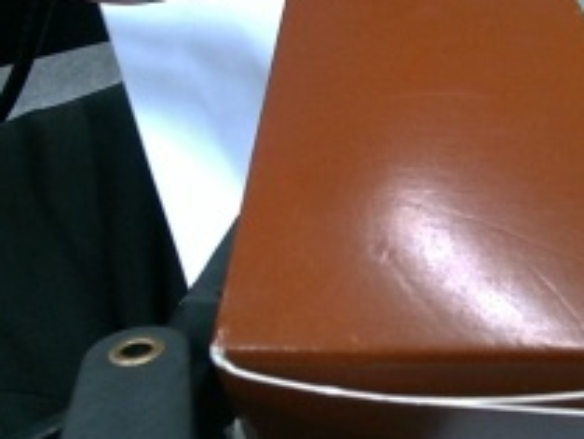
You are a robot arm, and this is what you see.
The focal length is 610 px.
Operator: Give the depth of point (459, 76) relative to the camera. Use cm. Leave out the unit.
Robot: 9
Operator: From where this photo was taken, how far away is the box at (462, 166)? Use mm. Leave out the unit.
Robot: 78
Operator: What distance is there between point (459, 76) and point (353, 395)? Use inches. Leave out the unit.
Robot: 2
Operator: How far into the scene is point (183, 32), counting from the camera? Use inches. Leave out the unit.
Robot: 15
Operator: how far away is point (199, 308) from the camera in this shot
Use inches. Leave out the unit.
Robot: 3
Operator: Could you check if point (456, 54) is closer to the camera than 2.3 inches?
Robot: Nope.
